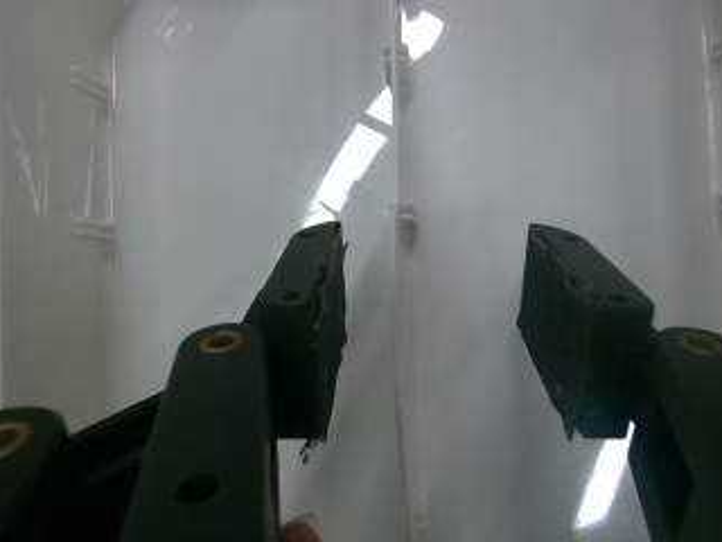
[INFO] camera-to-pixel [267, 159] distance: 0.13m
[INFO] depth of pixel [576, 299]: 0.08m
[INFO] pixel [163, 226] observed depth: 0.14m
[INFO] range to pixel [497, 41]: 0.12m
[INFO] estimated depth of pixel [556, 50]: 0.12m
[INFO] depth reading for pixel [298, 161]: 0.13m
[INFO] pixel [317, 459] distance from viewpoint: 0.13m
